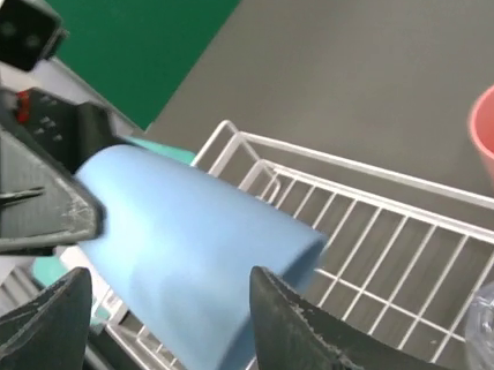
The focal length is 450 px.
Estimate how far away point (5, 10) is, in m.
0.256
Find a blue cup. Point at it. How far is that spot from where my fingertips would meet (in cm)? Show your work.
Where the fingertips would meet: pixel (169, 276), depth ≈ 14.9 cm
Blue cup: pixel (179, 246), depth ≈ 17.5 cm
Ahead = object depth - fingertip depth = 17.5 - 14.9 = 2.6 cm
Right of the fingertips ≈ 0.3 cm
Down from the fingertips ≈ -0.8 cm
Straight-line distance = sqrt(ahead^2 + right^2 + down^2) = sqrt(2.6^2 + 0.3^2 + (-0.8)^2) = 2.7 cm
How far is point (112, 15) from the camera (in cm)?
72.5
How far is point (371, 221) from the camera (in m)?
0.479
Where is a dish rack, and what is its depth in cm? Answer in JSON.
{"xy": [416, 244], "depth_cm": 44.2}
